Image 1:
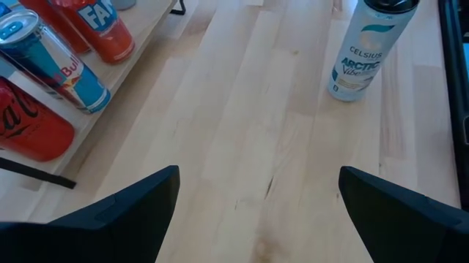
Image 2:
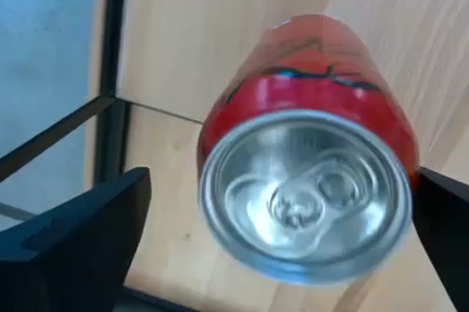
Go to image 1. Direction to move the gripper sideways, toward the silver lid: left.
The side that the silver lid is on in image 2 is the right.
